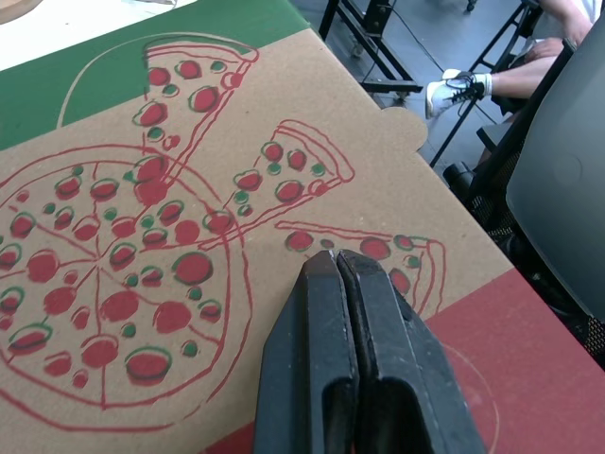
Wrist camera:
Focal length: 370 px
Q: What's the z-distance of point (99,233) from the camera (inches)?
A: 4.4 inches
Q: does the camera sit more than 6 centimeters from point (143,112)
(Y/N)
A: Y
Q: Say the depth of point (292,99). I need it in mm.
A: 132 millimeters
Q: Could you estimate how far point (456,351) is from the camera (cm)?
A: 9.1 centimeters
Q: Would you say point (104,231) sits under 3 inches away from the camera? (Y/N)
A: N
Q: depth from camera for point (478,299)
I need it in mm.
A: 98 millimeters
